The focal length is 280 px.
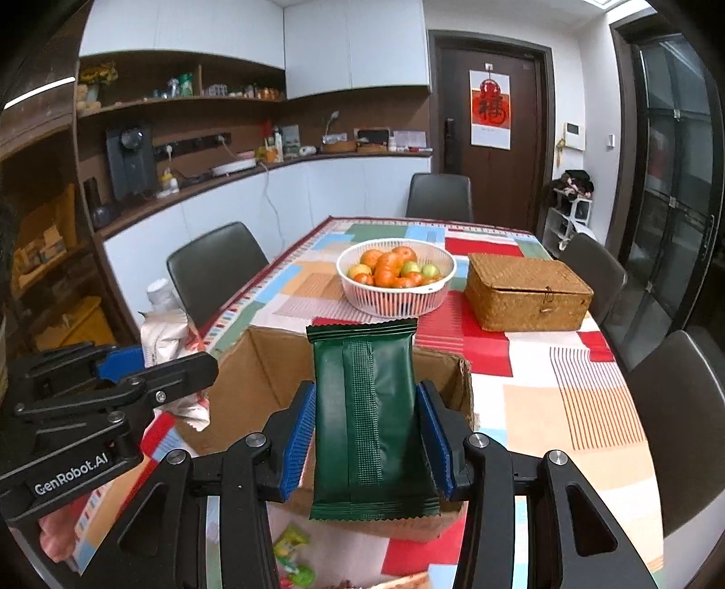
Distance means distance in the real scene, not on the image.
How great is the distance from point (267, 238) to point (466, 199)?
47.04 inches

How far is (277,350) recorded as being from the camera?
0.295m

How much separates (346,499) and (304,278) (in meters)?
0.645

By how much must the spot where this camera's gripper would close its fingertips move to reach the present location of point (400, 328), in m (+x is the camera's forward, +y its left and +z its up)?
(0.001, -0.015, 0.029)

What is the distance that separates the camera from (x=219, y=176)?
119.5cm

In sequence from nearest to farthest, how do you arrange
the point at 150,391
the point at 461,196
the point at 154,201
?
the point at 150,391 → the point at 154,201 → the point at 461,196

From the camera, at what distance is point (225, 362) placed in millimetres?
253

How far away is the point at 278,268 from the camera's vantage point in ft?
2.467

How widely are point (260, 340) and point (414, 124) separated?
2.076 metres

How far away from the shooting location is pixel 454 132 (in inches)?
72.11

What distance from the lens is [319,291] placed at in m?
0.644

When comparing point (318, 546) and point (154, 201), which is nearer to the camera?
point (318, 546)

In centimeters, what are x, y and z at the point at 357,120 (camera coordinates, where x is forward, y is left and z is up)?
(179.0, 7.3, 148.1)

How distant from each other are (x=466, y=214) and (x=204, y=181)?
148.1 centimetres

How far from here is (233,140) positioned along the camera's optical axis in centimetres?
154.2

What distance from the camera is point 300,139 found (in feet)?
6.451

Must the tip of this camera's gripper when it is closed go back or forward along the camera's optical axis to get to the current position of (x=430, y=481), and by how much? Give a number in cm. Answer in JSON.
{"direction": "back", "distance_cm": 3.3}

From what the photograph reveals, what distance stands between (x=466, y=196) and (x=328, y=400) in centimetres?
166.5

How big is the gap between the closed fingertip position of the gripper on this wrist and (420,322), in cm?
41.1

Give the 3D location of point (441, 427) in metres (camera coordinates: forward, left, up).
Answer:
(0.087, -0.025, -0.039)

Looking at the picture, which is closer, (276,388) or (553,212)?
(276,388)

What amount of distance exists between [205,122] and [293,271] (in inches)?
56.90

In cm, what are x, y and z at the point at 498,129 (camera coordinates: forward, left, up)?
(171.1, -105.8, 147.1)

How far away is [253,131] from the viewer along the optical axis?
171.3 centimetres

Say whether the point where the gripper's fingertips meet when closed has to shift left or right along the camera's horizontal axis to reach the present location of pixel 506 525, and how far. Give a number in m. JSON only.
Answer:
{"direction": "right", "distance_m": 0.031}

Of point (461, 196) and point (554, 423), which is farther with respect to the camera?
point (461, 196)

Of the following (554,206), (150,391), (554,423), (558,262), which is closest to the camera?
(150,391)
